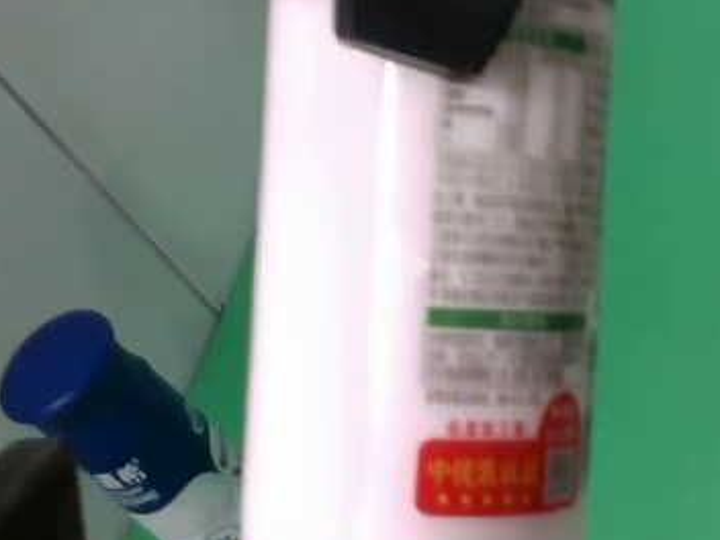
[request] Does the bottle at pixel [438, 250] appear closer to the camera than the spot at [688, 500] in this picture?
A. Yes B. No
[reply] A
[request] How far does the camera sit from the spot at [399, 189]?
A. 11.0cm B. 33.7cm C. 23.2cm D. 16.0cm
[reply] A
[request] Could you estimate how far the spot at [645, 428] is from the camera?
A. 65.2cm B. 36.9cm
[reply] B
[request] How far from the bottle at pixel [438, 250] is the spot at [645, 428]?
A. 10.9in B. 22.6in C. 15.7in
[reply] A
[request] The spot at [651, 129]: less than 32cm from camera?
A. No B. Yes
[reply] A
